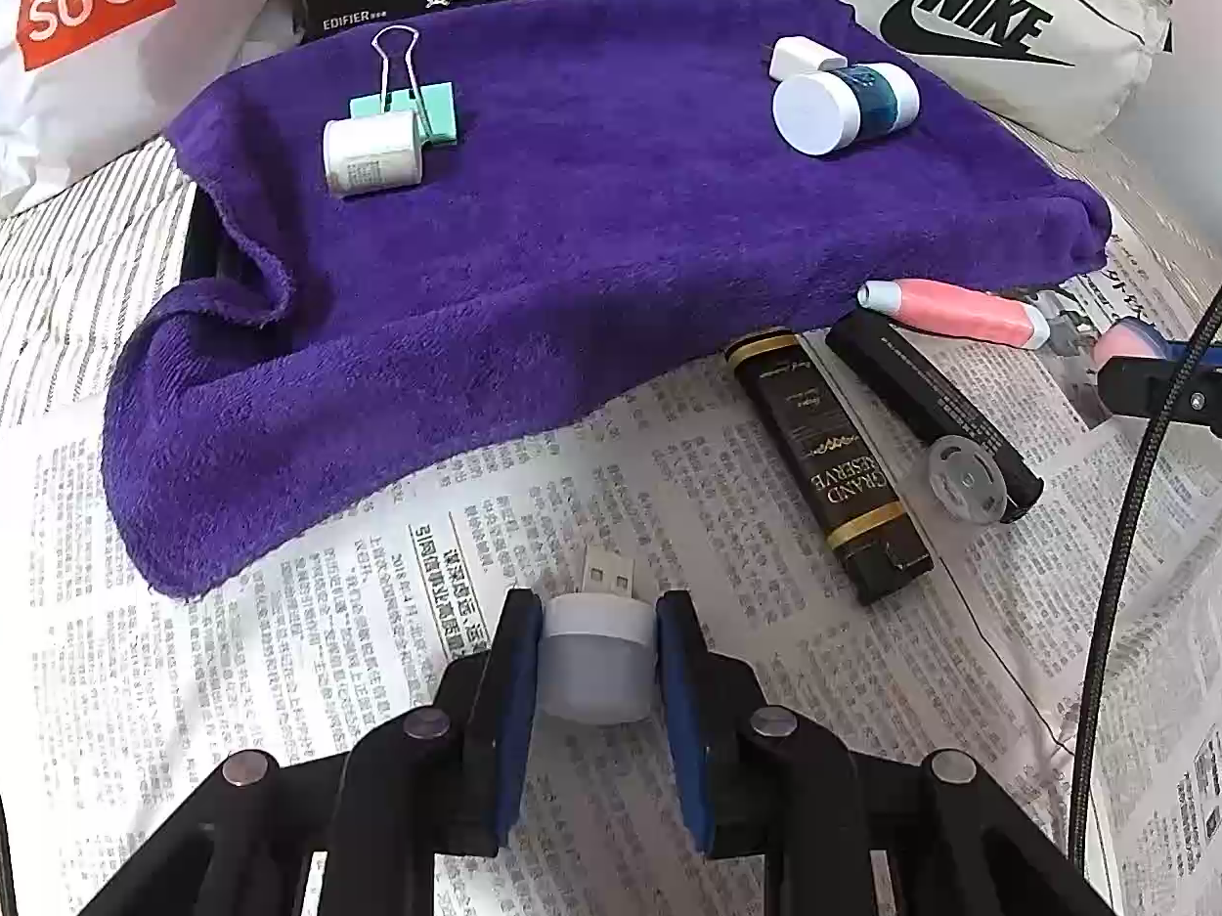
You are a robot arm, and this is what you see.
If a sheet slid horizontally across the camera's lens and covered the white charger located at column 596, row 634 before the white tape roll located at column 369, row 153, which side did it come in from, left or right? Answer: right
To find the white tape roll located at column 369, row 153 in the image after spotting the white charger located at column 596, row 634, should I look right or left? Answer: left
